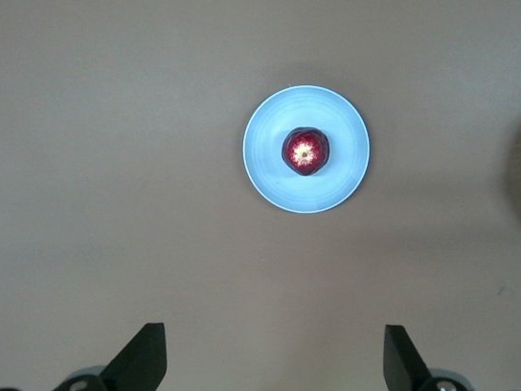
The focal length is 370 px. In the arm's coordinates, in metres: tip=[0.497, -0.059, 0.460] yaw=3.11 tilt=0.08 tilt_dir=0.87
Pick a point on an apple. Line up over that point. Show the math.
Apple: pixel (305, 151)
Where the gripper would land: (304, 203)
Error right in the image ≈ 0.003 m
Error up in the image ≈ 0.084 m
Image right, in the arm's axes = (cos(yaw), sin(yaw)) = (cos(3.11), sin(3.11)) = (-1.000, 0.032)
Image up, in the arm's axes = (-sin(yaw), cos(yaw)) = (-0.032, -1.000)
Move = error right * image right + error up * image up = 0.003 * (-1.000, 0.032) + 0.084 * (-0.032, -1.000) = (-0.006, -0.084) m
New position = tip + move = (0.497, -0.059) + (-0.006, -0.084) = (0.491, -0.143) m
Distance to move = sqrt((-0.006)^2 + (-0.084)^2) = 0.084 m
Already lined up (within 0.02 m)? 0.084 >= 0.02, so no
